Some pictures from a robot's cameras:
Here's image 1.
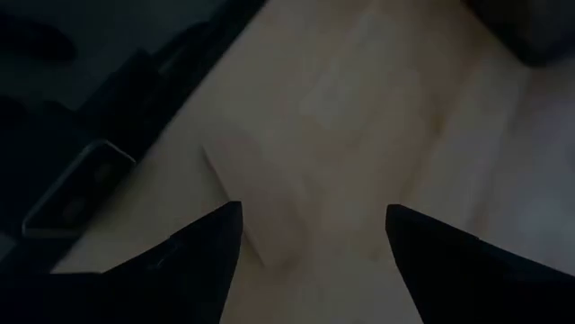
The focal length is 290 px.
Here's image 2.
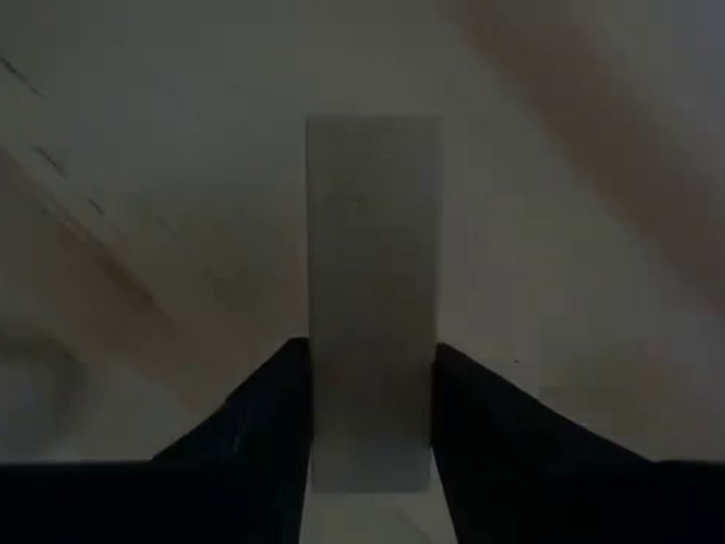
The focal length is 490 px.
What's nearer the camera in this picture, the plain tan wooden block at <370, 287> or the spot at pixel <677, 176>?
plain tan wooden block at <370, 287>

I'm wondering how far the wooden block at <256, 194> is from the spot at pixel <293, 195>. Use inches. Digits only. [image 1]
0.9

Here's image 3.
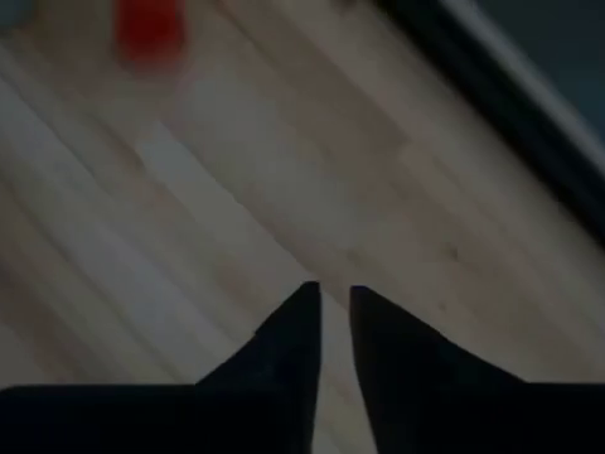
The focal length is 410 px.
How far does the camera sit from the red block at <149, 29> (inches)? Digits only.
8.8

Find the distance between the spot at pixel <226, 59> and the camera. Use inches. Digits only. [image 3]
8.9

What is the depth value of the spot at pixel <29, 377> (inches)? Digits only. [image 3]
8.7

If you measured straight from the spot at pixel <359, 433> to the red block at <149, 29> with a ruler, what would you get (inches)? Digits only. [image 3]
9.9

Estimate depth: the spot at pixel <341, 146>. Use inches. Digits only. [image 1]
7.4

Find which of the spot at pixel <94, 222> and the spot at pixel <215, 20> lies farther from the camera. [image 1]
spot at pixel <215, 20>

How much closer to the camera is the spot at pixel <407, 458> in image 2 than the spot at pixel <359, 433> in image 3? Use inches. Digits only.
5.0

